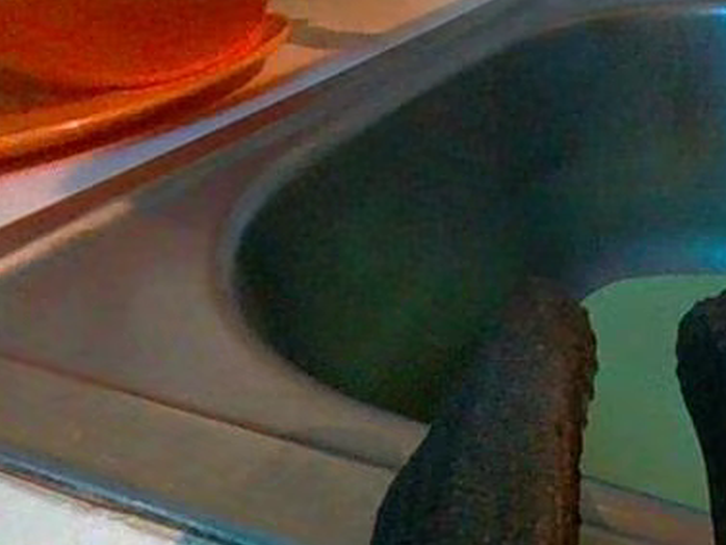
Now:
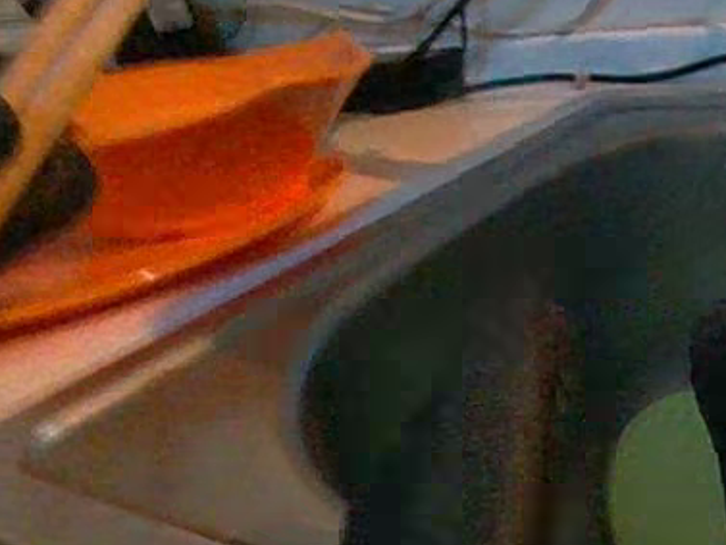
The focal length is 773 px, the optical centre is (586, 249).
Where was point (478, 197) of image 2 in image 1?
[420, 68]
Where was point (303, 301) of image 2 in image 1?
[233, 166]
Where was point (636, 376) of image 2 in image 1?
[578, 264]
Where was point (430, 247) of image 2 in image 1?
[370, 117]
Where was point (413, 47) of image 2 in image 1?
out of view
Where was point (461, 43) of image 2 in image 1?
out of view
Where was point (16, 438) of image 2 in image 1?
out of view
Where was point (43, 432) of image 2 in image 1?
out of view
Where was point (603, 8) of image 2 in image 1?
out of view
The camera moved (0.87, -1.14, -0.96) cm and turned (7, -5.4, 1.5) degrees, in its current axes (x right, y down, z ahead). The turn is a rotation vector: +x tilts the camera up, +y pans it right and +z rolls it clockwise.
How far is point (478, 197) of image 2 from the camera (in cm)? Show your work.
In image 1: (420, 68)
Lens distortion: small
Without the rotation = (420, 68) rotated by (-7, 5.4, -1.5) degrees = (494, 171)
Disparity in y = 171 − 197 = -26 px
Pixels from centre = 171 − 249 = -78 px
Depth = (focal length × move down − pixels from centre × move ahead) / disparity = (773 × (-1.14) − (-78) × (-0.96)) / (-26) = (-881.22 − 74.88) / (-26) = -956.1 / (-26) = 36.8 cm
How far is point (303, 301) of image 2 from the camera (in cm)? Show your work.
In image 1: (233, 166)
Lens distortion: small
Without the rotation = (233, 166) rotated by (-7, 5.4, -1.5) degrees = (318, 270)
Disparity in y = 270 − 301 = -31 px
Pixels from centre = 270 − 249 = 21 px
Depth = (focal length × move down − pixels from centre × move ahead) / disparity = (773 × (-1.14) − 21 × (-0.96)) / (-31) = (-881.22 − (-20.16)) / (-31) = -861.06 / (-31) = 27.8 cm
